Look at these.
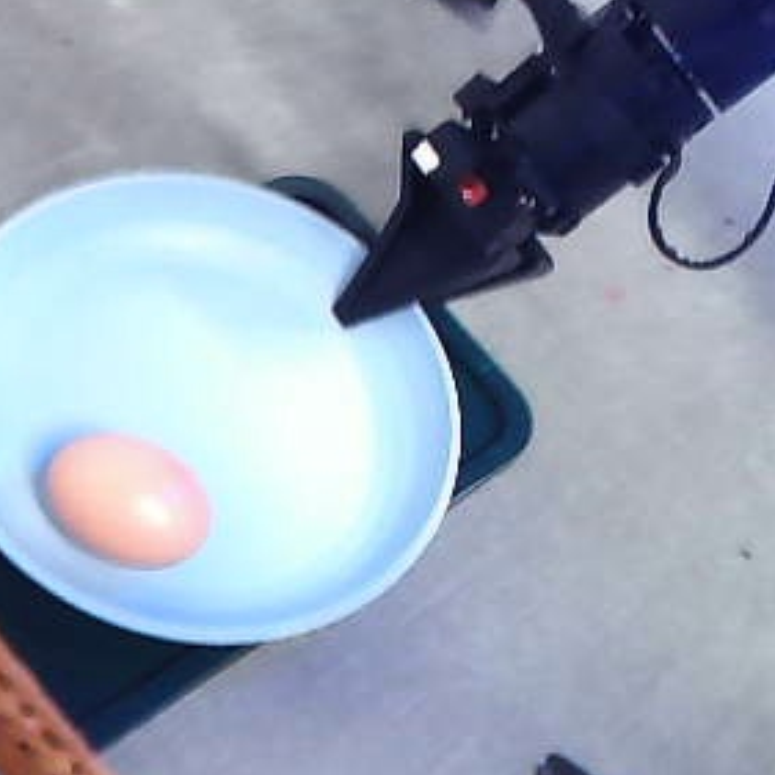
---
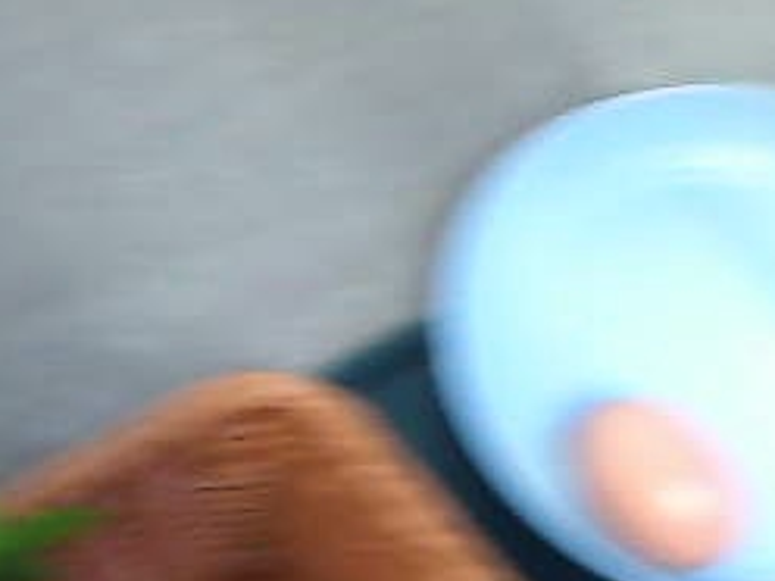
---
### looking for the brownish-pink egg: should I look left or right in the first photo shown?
Left.

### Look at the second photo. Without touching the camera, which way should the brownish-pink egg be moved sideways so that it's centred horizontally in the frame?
Left.

